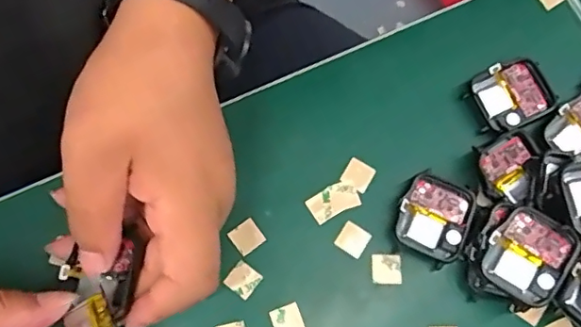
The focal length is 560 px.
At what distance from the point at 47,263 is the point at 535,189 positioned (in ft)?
0.86

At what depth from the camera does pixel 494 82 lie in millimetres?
327

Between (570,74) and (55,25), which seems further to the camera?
(570,74)

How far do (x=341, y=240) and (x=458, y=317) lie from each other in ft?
0.24

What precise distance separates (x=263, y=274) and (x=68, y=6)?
0.17 m

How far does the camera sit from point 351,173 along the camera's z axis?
31.5 centimetres

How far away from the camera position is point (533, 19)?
0.36 m

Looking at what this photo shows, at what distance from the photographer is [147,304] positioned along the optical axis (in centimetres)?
24.5

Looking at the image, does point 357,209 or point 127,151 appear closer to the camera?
point 127,151

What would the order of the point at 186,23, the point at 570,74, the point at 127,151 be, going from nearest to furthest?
the point at 127,151, the point at 186,23, the point at 570,74

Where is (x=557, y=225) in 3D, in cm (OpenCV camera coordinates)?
(13.2, 3.1, 28.1)

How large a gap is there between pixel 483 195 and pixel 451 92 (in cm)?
6.6

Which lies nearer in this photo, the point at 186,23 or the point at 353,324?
the point at 186,23

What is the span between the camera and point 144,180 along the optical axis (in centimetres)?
23.7

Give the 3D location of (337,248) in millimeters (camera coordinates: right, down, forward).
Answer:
(25, 46, 304)

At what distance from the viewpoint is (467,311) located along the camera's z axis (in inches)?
11.82

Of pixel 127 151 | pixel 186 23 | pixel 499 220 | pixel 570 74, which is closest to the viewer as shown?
pixel 127 151

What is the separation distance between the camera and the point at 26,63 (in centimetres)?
27.3

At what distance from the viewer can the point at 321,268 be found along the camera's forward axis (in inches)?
11.88

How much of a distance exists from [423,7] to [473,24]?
33.76 inches

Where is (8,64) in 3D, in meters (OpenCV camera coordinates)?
(-0.137, -0.048, 0.269)

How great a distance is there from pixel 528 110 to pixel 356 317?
154 millimetres

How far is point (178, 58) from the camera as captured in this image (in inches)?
9.98
